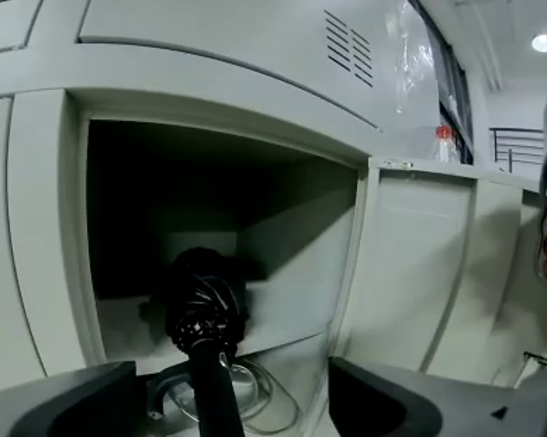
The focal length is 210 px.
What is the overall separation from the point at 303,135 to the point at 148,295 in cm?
32.6

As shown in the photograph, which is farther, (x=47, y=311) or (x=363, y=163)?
(x=363, y=163)

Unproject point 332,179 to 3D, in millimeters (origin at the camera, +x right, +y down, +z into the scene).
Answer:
(86, -58, 317)

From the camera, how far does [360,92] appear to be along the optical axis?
19.3 cm

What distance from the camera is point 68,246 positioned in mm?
84

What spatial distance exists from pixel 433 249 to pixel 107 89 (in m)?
0.271

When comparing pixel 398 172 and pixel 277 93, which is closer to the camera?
pixel 277 93

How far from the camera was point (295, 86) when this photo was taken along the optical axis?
0.496 ft

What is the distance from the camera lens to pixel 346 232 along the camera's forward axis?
28.8 centimetres

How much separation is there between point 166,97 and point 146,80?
1.4cm

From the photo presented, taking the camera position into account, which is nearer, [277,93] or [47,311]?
[47,311]

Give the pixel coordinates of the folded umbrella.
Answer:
(206, 321)

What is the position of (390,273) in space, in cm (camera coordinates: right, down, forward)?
(12.2, 5.2, 20.7)

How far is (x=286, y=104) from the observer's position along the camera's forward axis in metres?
0.147

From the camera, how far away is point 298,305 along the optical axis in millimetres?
347

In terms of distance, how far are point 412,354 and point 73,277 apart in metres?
0.297

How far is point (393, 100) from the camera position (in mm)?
229

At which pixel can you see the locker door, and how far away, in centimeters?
(426,280), 18.3 centimeters

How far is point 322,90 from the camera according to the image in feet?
0.544

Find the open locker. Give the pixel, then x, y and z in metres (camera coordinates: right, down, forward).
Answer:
(48, 236), at (-0.113, 0.004, 0.073)
